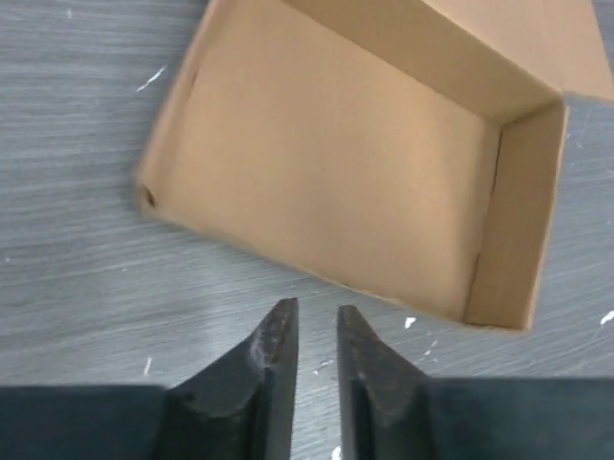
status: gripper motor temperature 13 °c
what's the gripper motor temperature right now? the gripper motor is at 13 °c.
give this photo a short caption gripper beside an empty cardboard box
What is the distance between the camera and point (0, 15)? About 26.4 centimetres from the camera.
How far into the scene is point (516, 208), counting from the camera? The depth is 35.7 centimetres.
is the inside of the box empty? yes, it's empty
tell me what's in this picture an open, empty brown cardboard box sits on a grey wood-grain surface, with dark gripper fingers at the bottom edge.
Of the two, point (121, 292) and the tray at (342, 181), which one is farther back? The tray at (342, 181), by depth.
